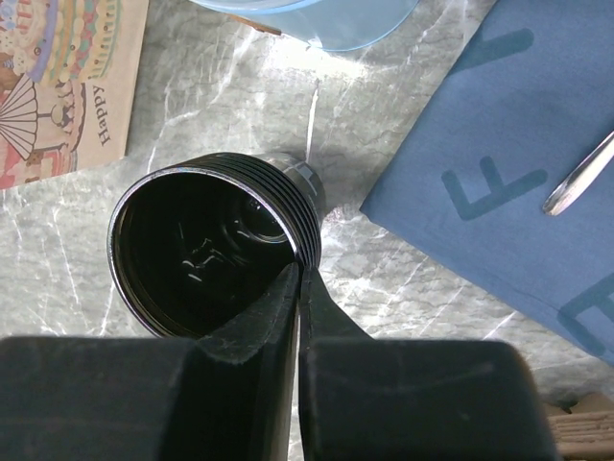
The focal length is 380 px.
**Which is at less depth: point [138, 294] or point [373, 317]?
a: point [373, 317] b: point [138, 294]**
b: point [138, 294]

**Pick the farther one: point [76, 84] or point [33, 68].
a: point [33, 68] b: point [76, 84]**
b: point [76, 84]

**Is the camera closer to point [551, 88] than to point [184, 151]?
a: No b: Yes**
b: Yes

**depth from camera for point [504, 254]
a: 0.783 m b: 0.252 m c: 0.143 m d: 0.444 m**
b: 0.252 m

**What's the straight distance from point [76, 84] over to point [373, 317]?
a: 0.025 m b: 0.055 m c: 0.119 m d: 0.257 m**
d: 0.257 m

